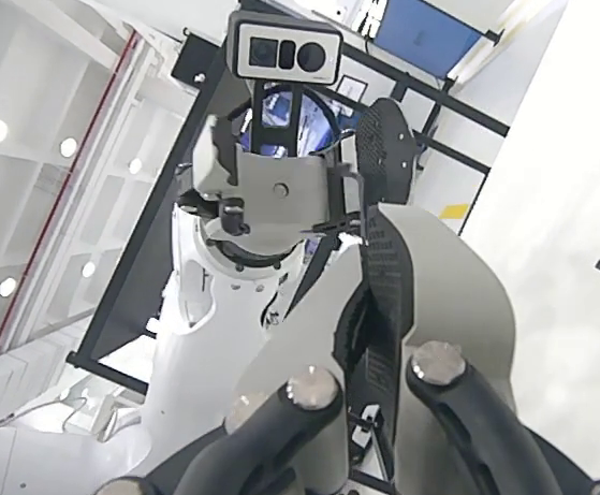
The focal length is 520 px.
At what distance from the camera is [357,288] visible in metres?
0.109

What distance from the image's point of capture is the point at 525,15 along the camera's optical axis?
2.799 meters

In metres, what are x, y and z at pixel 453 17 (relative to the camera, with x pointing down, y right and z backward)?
(-1.375, 0.902, -3.021)

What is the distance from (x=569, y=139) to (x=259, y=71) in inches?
11.55

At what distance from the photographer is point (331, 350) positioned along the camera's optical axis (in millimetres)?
95

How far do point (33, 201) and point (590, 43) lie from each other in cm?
488.6

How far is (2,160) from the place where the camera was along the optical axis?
165.81 inches

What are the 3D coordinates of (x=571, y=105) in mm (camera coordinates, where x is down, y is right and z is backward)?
(-131, 256, -463)

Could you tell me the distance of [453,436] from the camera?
74 millimetres

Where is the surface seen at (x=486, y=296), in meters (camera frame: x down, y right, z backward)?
(0.010, 0.033, -0.091)

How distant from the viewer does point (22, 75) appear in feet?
12.983

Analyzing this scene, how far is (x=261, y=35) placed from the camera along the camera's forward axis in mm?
303

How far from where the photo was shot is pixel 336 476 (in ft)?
0.286

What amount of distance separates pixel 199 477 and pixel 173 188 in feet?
2.908

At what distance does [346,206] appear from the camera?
11.17 inches
